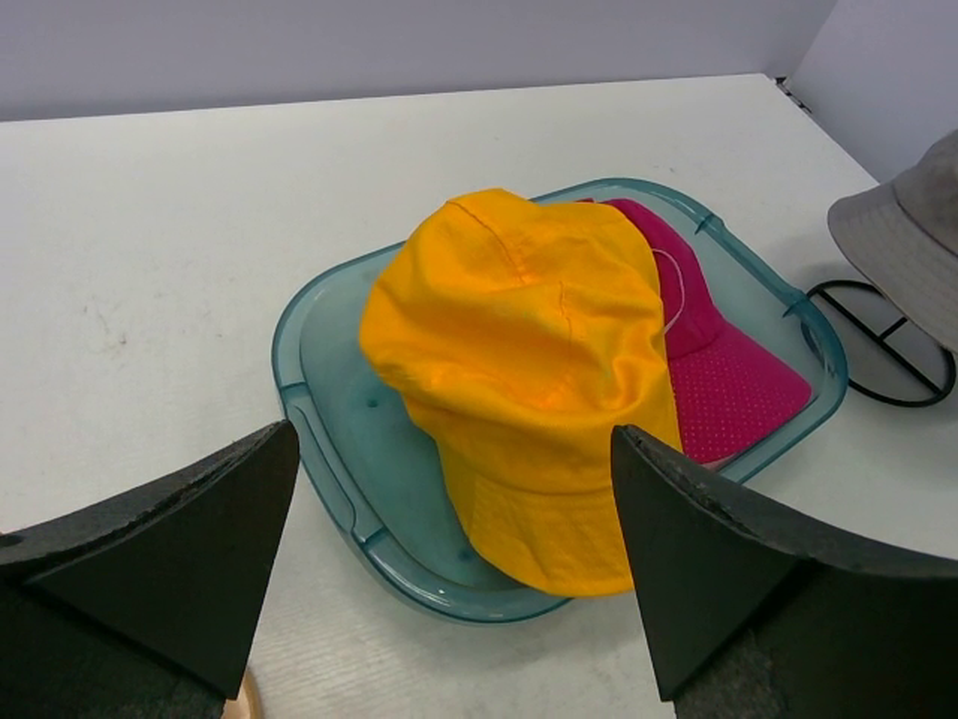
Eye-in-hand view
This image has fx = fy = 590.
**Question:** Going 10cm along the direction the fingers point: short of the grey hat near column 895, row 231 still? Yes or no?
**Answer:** Yes

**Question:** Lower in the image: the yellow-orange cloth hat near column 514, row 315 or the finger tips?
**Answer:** The finger tips

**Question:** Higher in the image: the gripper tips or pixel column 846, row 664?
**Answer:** The gripper tips

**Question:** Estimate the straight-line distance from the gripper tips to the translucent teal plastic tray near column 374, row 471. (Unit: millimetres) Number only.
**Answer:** 260

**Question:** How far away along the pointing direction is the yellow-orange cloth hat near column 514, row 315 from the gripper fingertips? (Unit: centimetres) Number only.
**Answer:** 12.3

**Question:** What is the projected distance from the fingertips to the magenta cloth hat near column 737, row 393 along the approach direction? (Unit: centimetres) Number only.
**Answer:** 13.9

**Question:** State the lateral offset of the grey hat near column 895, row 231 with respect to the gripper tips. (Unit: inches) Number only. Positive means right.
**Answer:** 11.7

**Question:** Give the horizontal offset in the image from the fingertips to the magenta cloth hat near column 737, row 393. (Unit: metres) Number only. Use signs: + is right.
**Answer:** 0.165

